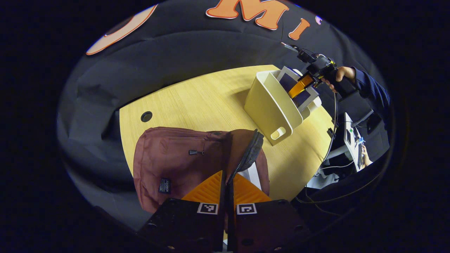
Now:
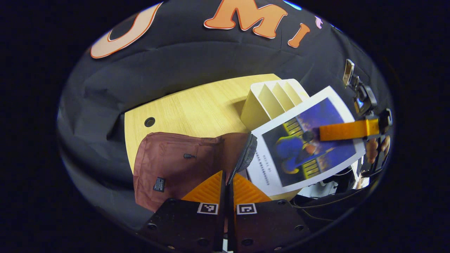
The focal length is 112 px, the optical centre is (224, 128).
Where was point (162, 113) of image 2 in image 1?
[160, 106]
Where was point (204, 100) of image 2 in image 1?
[204, 91]
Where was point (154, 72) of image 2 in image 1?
[150, 62]
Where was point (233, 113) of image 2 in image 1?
[236, 103]
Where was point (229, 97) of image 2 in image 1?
[230, 87]
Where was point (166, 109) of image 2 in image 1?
[164, 102]
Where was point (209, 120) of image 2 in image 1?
[211, 111]
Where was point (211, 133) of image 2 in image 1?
[215, 125]
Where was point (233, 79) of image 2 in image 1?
[233, 69]
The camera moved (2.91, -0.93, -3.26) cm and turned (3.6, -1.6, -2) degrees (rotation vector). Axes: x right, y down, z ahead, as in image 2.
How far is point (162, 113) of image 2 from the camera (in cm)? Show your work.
Match in image 1: (160, 106)
Lens distortion: too large to triangulate
Depth ≈ 49.1 cm
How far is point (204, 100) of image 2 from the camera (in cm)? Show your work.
Match in image 1: (204, 91)
Lens distortion: too large to triangulate
Depth ≈ 56.1 cm
